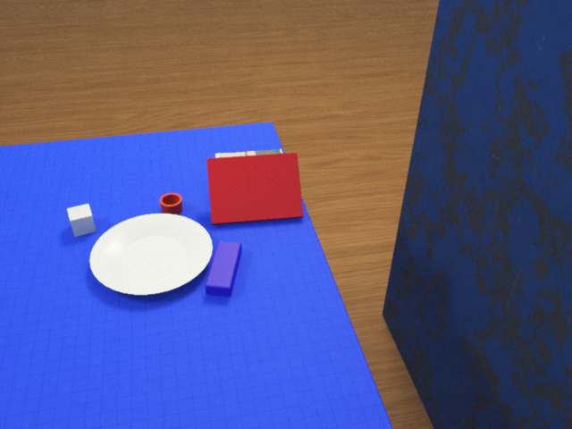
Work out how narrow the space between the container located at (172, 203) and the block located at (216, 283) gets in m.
0.103 metres
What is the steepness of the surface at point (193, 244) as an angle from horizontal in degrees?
22 degrees
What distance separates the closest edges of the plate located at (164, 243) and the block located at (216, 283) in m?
0.004 metres
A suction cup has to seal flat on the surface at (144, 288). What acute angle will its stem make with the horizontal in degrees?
72 degrees
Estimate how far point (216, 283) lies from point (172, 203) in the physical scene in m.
0.204 metres
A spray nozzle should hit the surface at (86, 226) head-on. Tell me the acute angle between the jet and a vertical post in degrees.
90 degrees
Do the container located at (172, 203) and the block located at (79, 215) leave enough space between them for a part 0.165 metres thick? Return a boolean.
false
